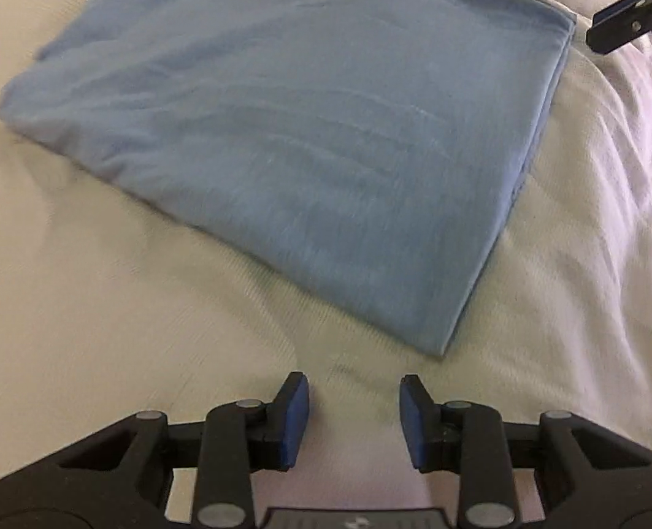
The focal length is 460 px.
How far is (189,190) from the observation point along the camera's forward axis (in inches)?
7.35

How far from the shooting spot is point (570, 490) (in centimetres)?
6.2

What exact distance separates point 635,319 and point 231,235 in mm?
178

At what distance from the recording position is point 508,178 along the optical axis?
188 millimetres

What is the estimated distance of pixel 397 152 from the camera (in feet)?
0.631

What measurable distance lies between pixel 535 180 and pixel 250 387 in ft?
0.489

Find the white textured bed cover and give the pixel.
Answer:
(28, 312)

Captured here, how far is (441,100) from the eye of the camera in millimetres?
205

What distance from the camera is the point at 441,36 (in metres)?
0.222

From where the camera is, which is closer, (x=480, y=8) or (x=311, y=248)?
(x=311, y=248)

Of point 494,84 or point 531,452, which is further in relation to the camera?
point 494,84

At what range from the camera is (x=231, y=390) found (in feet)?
0.517

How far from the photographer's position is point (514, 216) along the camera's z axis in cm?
18.1

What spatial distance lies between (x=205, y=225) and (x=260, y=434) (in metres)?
0.104

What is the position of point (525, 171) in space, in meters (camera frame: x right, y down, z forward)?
(0.090, -0.043, 0.189)

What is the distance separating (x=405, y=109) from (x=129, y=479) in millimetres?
187

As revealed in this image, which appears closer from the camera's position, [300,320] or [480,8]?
[300,320]

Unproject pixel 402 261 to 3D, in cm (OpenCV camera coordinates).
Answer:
(2.9, -0.1, 17.4)
